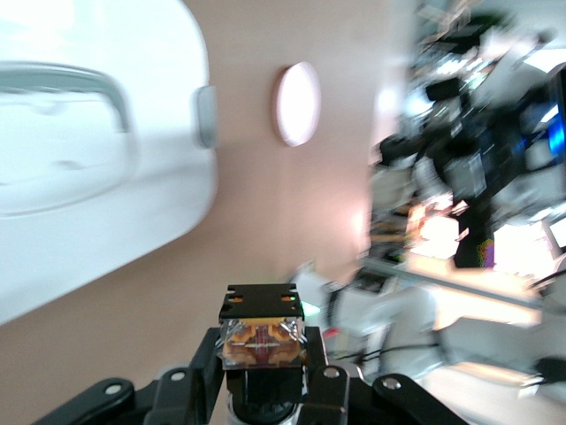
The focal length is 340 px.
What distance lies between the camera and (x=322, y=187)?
1.025 m

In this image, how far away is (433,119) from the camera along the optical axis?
0.326 metres

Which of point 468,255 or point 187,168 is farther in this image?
point 187,168

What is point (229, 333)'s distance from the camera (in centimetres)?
14.4

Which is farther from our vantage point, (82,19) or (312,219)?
(312,219)

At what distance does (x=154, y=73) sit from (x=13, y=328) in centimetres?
32.0

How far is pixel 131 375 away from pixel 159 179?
0.372 m

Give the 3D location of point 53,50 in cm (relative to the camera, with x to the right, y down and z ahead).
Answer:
(-15.5, -11.1, 22.7)

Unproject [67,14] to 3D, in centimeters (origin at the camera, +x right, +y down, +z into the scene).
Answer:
(-14.8, -13.7, 23.1)

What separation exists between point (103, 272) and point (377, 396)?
0.261 metres

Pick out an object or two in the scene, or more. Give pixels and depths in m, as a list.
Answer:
- box (79,231): 0.265 m

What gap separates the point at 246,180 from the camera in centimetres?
69.2

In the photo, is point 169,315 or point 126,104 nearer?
point 126,104

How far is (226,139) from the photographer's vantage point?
2.029 ft

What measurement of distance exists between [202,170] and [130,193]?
0.090 m

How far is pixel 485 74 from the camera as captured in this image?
1.011 ft

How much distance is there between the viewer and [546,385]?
0.622 meters

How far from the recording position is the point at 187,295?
0.609 meters
